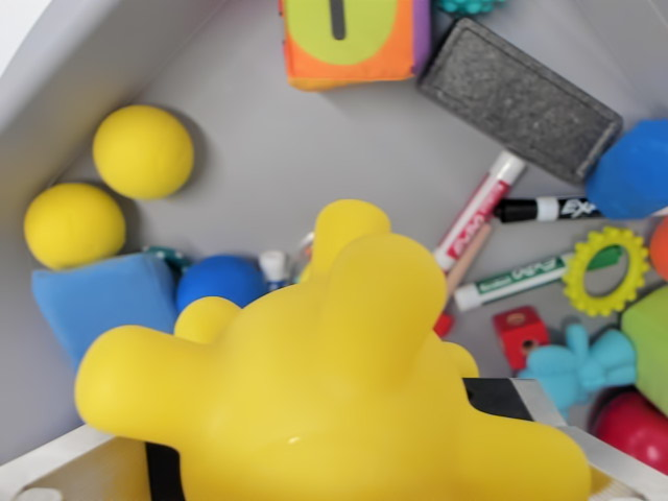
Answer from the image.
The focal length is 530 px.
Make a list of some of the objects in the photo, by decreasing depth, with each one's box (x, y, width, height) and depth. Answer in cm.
- light blue rubber toy: [518, 324, 119, 92]; 38.8 cm
- red wooden cube: [493, 306, 56, 65]; 38.7 cm
- yellow gear ring: [563, 226, 86, 90]; 38.3 cm
- black dry-erase marker: [495, 196, 109, 27]; 37.5 cm
- red dry-erase marker: [434, 151, 92, 121]; 36.9 cm
- blue ball: [176, 256, 91, 56]; 35.9 cm
- gray felt eraser: [419, 19, 204, 165]; 34.9 cm
- yellow ball: [24, 184, 101, 86]; 34.5 cm
- blue foam block: [32, 254, 144, 112]; 34.1 cm
- blue foam block: [587, 119, 81, 100]; 33.4 cm
- yellow ball: [93, 105, 101, 94]; 32.8 cm

